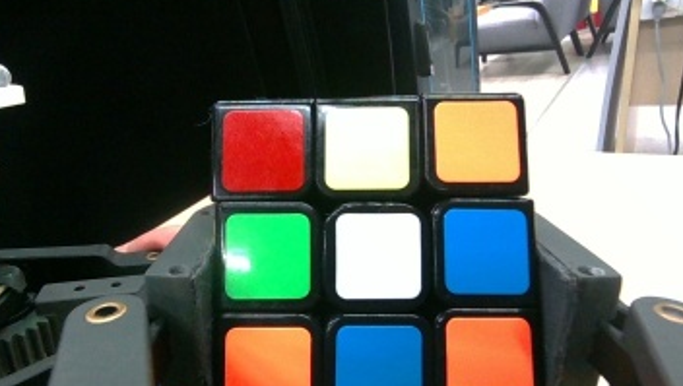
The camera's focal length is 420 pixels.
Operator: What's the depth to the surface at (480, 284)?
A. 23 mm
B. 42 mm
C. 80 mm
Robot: C
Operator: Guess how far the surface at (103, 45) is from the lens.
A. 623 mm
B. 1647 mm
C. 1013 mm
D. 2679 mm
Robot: C
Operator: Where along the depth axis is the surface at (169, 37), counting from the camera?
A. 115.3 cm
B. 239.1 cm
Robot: A
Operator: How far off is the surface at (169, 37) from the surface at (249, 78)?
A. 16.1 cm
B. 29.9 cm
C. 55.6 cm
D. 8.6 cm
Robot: B
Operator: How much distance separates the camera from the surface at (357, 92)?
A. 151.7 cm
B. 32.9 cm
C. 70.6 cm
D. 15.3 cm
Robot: A
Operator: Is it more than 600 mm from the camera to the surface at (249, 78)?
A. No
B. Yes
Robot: B
